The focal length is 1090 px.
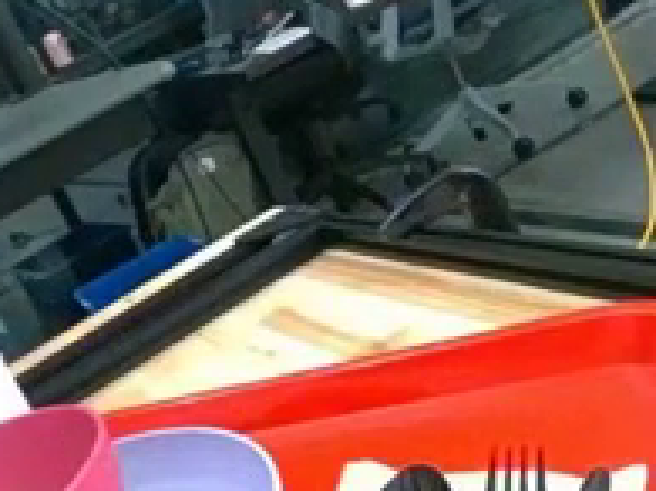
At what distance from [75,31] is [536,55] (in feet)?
5.005

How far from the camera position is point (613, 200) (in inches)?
116.02

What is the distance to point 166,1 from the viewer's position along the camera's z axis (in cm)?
371.7

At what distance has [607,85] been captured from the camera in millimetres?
3672

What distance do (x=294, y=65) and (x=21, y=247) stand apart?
1.445 m

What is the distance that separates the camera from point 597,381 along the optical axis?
0.483 m

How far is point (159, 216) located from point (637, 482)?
326.7cm

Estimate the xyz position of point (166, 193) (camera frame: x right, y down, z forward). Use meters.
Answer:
(-0.537, -0.167, 3.571)

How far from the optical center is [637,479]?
0.394m

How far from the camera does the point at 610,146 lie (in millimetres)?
3319

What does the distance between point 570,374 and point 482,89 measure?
3348 millimetres

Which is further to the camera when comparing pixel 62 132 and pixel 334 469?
pixel 62 132

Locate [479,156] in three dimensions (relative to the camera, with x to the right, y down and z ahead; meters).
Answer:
(0.466, -0.273, 3.600)

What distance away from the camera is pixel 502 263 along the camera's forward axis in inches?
25.14

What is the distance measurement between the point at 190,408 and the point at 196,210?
2984 millimetres

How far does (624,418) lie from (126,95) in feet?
2.518

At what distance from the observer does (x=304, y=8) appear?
94.55 inches

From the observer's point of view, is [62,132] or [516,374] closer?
[516,374]

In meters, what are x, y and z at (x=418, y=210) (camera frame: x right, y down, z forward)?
(0.057, -0.021, 0.732)

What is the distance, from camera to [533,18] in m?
3.803
